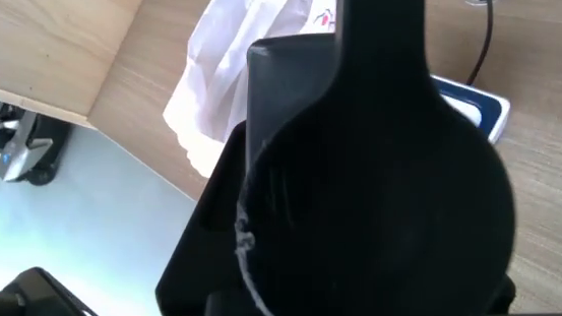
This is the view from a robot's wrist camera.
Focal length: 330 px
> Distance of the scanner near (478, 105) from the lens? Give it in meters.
0.294 meters.
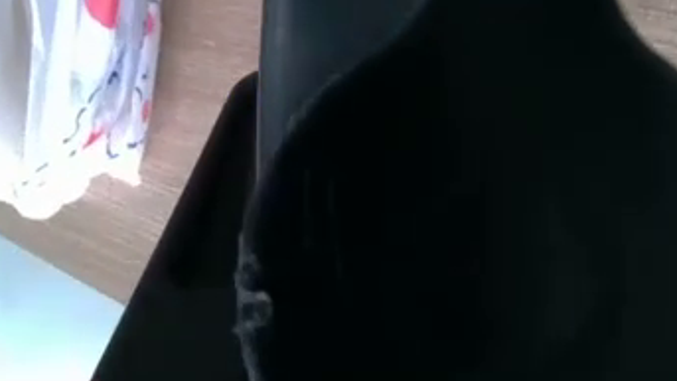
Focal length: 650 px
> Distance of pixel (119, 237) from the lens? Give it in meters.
0.390 meters.
